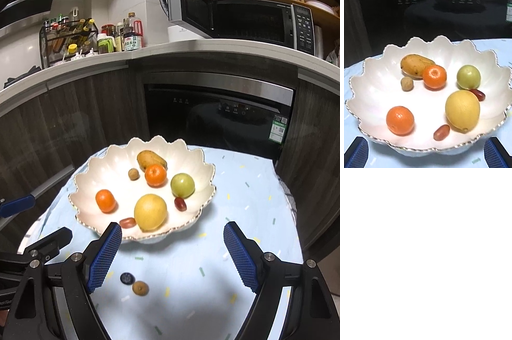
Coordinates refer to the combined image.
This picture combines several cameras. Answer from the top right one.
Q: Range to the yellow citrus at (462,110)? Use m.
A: about 0.245 meters
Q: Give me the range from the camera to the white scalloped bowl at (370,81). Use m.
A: about 0.327 meters
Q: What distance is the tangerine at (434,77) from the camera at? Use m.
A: about 0.329 meters
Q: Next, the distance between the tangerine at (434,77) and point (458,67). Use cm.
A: about 7.8 centimeters
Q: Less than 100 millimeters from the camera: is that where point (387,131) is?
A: no
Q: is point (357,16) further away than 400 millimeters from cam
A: yes
